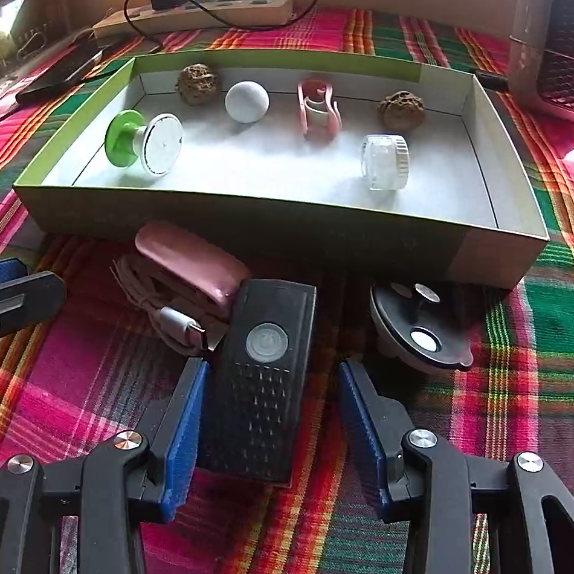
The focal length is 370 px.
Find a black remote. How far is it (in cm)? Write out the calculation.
Pixel: (261, 384)
Edge pixels: (212, 372), (303, 386)
Apparent size = √((303 − 212)² + (386 − 372)²) = 92 px
Physical size ≈ 2.8 cm
Depth = focal length × physical size / apparent size = 370 × 2.8 / 92 = 11.3 cm
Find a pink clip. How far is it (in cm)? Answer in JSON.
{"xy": [317, 106], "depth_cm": 20.6}
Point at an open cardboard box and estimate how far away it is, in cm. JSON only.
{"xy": [273, 227], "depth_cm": 14.0}
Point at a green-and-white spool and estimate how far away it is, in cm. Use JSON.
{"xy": [144, 145], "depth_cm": 16.8}
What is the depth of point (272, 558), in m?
0.092
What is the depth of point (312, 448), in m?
0.114
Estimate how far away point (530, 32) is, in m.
0.188
